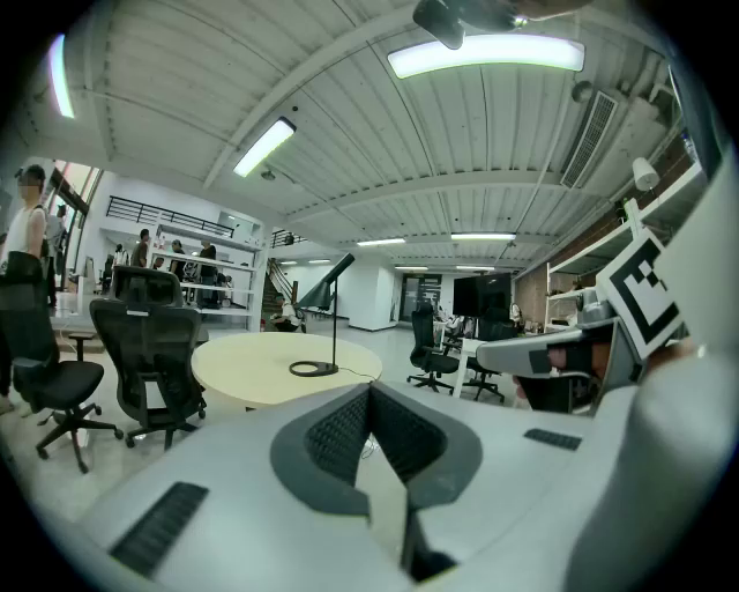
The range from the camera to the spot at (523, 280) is 15.6 feet.
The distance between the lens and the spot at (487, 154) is 4.9 feet.
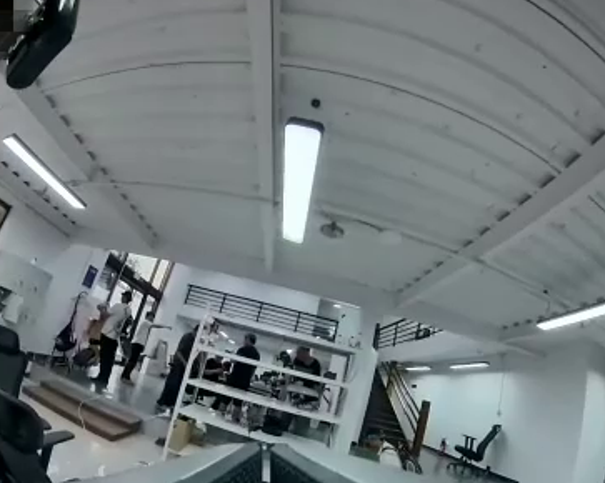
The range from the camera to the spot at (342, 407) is 8.9 feet.
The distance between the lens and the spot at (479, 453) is 10.8 feet.
